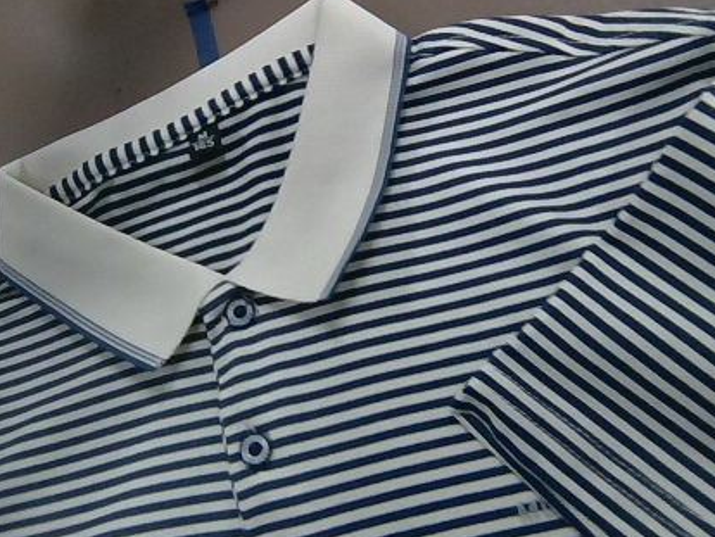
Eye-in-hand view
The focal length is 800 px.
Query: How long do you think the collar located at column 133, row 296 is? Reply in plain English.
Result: My estimate is 16.6 cm.
